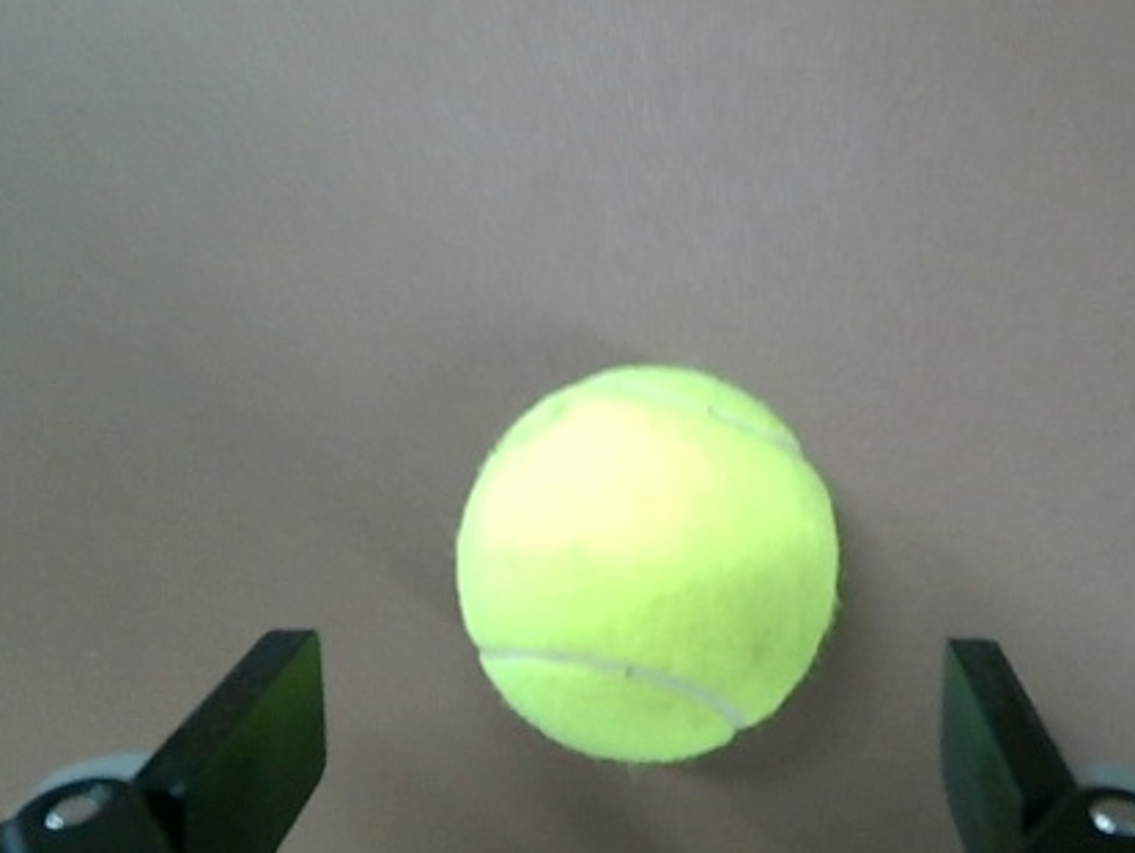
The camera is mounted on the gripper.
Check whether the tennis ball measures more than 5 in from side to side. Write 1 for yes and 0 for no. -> 0
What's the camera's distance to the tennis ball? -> Roughly 7.1 in.
